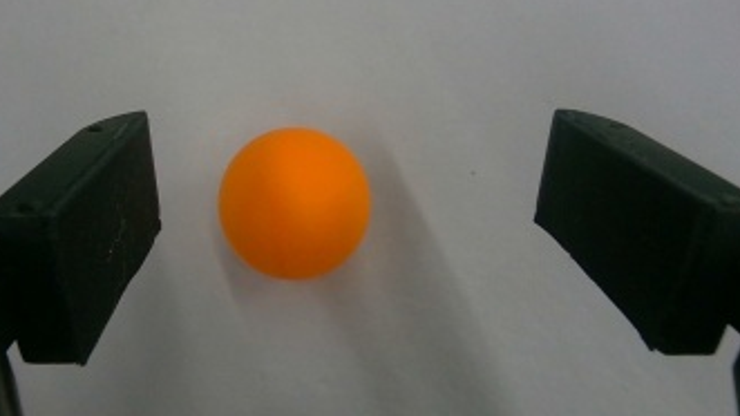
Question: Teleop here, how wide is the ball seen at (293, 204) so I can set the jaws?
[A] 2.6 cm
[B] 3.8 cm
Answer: B

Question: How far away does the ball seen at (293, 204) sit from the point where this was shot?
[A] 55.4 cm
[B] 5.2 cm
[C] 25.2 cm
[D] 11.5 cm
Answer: D

